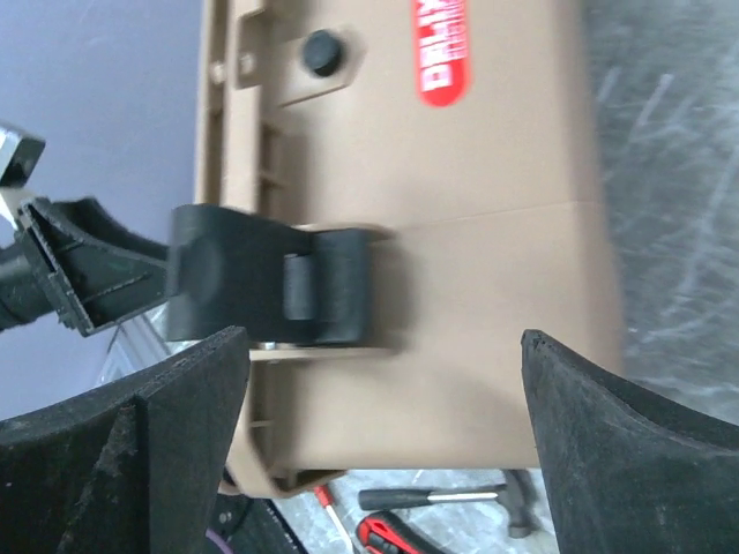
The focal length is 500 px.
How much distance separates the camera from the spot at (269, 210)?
Roughly 26.6 centimetres from the viewpoint.
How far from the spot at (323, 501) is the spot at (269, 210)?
I get 34.9 centimetres.
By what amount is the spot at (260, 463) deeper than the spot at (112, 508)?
14.7 centimetres behind.
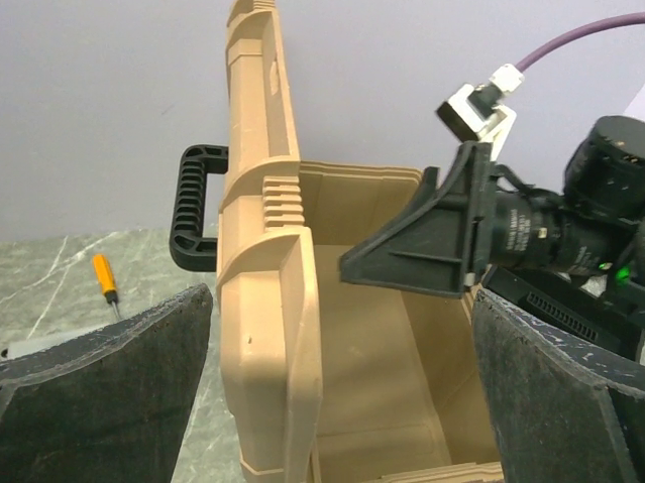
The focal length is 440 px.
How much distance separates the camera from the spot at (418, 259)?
Roughly 28.2 centimetres from the viewpoint.
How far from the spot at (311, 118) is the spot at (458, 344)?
I get 39.2 centimetres.
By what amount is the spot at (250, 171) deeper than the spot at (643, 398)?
18.2 centimetres behind.
